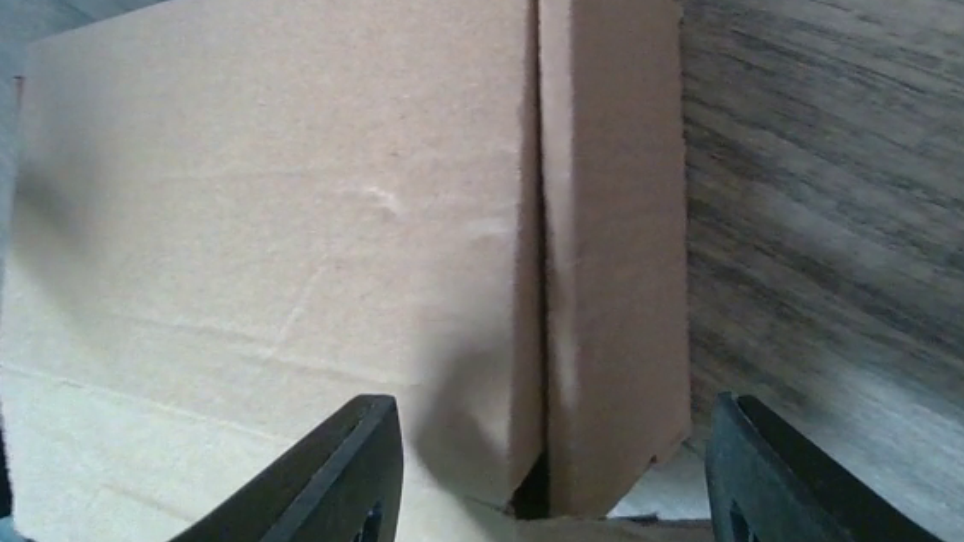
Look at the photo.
The up/down move of the end effector in its own frame that lines it up with the box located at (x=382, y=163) is 1.1 in up.
Along the gripper's pointing direction, the box lies ahead of the fingertips by 1.3 in.
To grasp the box, the jaws have to slide left.
